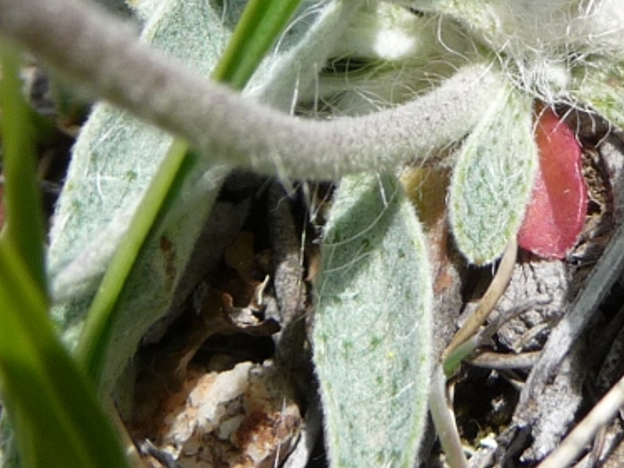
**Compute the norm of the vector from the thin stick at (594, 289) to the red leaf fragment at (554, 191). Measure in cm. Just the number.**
0.8

